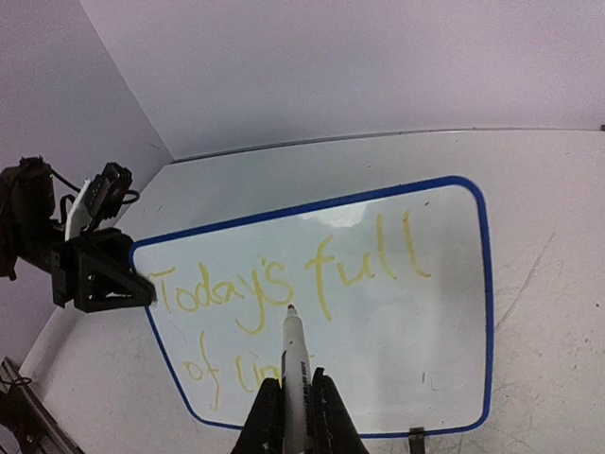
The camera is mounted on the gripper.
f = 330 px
Query: The white marker seen at x=294, y=359 — depth (cm)? Digits only.
Result: 10.0
Query: Depth to the board seen at x=454, y=284, please. (Unit: cm) Digits only.
Result: 20.0
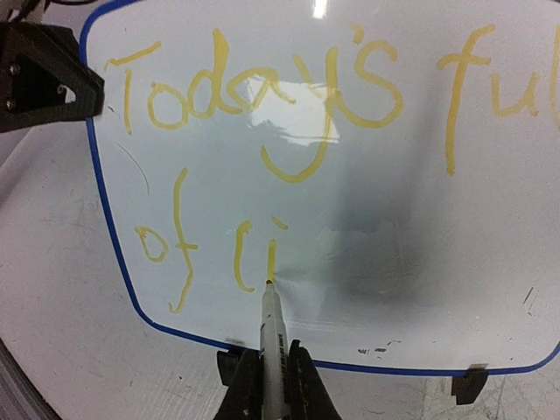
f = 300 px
Query: The marker seen at x=270, y=332 — depth (cm)? Digits only.
Result: 10.0
Query: Depth to the spot at pixel x=535, y=195, please. (Unit: cm) Digits only.
Result: 9.7
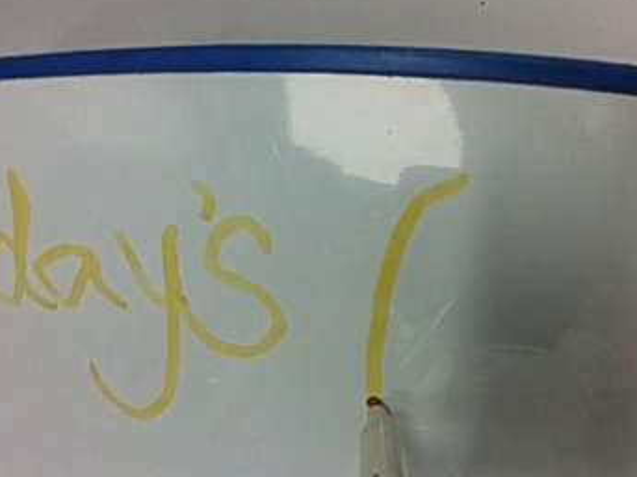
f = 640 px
Query: The spot at pixel x=208, y=208 — depth (cm)? Digits only.
Result: 13.9
Query: Depth to the spot at pixel x=257, y=383, please. (Unit: cm) Digits only.
Result: 15.1
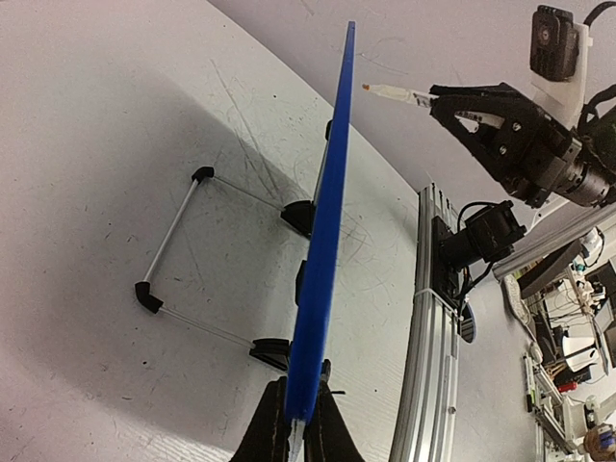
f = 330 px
Query: The spot at pixel x=539, y=366 — depth (cm)? Digits only.
Result: 67.6
Query: Depth to the spot at pixel x=225, y=383, please. (Unit: cm) Digits only.
Result: 23.1
